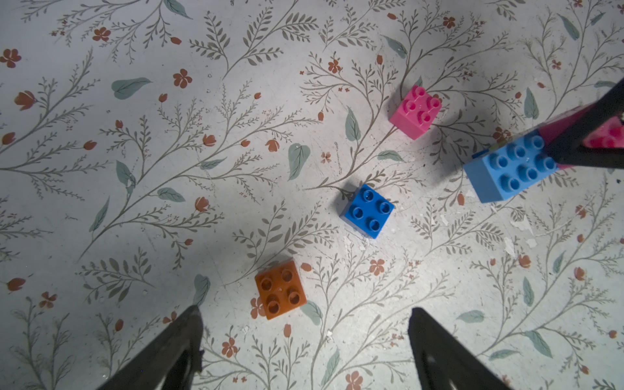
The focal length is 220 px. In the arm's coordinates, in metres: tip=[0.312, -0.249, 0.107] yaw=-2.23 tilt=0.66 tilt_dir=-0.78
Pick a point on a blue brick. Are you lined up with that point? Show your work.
Blue brick: at (367, 212)
Spot straight below the gripper: (303, 284)
Error right in the picture ≈ 0.051 m
Error up in the picture ≈ 0.051 m
Picture right, in the arm's axes = (cos(yaw), sin(yaw)) = (cos(-2.23), sin(-2.23)) = (-0.612, -0.790)
Picture up, in the arm's axes = (-sin(yaw), cos(yaw)) = (0.790, -0.612)
Move = error right × picture right + error up × picture up = 0.051 × (-0.612, -0.790) + 0.051 × (0.790, -0.612) = (0.009, -0.072) m
New position = tip + move = (0.312, -0.249) + (0.009, -0.072) = (0.321, -0.321) m
Length of the move = √(0.009² + (-0.072)²) = 0.073 m
Lined up (within 0.02 m)? 0.073 ≥ 0.02, so no
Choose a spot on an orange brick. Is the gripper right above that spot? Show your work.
Orange brick: at (282, 297)
Spot straight below the gripper: (303, 284)
Error right in the picture ≈ -0.016 m
Error up in the picture ≈ -0.009 m
Picture right, in the arm's axes = (cos(yaw), sin(yaw)) = (cos(-2.23), sin(-2.23)) = (-0.612, -0.790)
Picture up, in the arm's axes = (-sin(yaw), cos(yaw)) = (0.790, -0.612)
Move = error right × picture right + error up × picture up = -0.016 × (-0.612, -0.790) + (-0.009) × (0.790, -0.612) = (0.003, 0.018) m
New position = tip + move = (0.312, -0.249) + (0.003, 0.018) = (0.315, -0.231) m
Length of the move = √(0.003² + 0.018²) = 0.018 m
Lined up (within 0.02 m)? 0.018 < 0.02, so yes
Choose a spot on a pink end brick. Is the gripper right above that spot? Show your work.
Pink end brick: at (412, 118)
Spot straight below the gripper: (303, 284)
Error right in the picture ≈ 0.096 m
Error up in the picture ≈ 0.130 m
Picture right, in the arm's axes = (cos(yaw), sin(yaw)) = (cos(-2.23), sin(-2.23)) = (-0.612, -0.790)
Picture up, in the arm's axes = (-sin(yaw), cos(yaw)) = (0.790, -0.612)
Move = error right × picture right + error up × picture up = 0.096 × (-0.612, -0.790) + 0.130 × (0.790, -0.612) = (0.044, -0.155) m
New position = tip + move = (0.312, -0.249) + (0.044, -0.155) = (0.356, -0.404) m
Length of the move = √(0.044² + (-0.155)²) = 0.161 m
Lined up (within 0.02 m)? 0.161 ≥ 0.02, so no
